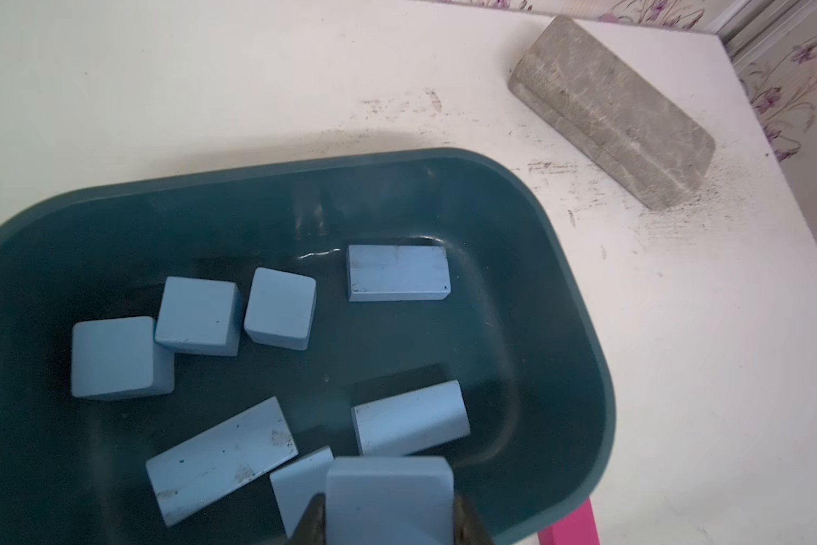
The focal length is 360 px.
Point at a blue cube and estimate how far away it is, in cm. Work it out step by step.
Location: (120, 365)
Edge pixels: (117, 319), (124, 398)
Apparent size = √((124 - 117)² + (398 - 319)²) = 79 px
Physical size ≈ 3.3 cm
Depth = focal length · physical size / apparent size = 360 · 3.3 / 79 = 15.0 cm
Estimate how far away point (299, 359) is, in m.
0.202
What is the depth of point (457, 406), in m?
0.199
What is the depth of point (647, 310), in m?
0.268
